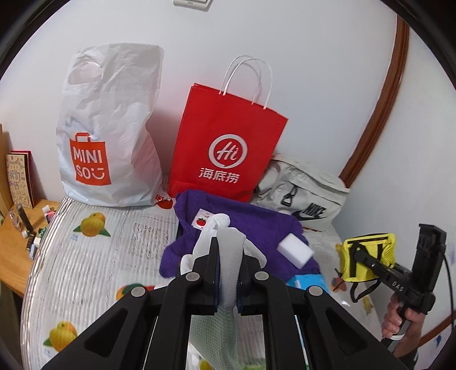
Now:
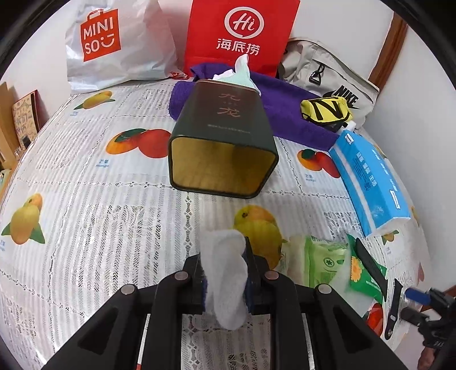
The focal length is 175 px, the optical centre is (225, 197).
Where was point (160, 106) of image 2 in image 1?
[150, 254]
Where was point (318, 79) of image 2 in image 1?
[290, 200]
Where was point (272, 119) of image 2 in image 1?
hidden
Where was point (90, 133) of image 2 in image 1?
[97, 276]
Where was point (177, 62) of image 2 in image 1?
[162, 183]
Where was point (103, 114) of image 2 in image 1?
[104, 253]
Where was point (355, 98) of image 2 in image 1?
[323, 210]
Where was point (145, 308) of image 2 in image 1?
on the gripper
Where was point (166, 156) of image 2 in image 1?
hidden
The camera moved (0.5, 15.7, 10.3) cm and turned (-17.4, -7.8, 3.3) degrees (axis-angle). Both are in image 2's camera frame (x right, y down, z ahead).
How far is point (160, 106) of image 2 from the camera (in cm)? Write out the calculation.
Match in image 1: (150, 254)
Lens distortion: too large to triangulate
Estimated depth ≈ 22.7 cm
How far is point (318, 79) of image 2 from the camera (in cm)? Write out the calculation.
Match in image 1: (290, 200)
Lens distortion: too large to triangulate
Estimated depth ≈ 31.6 cm
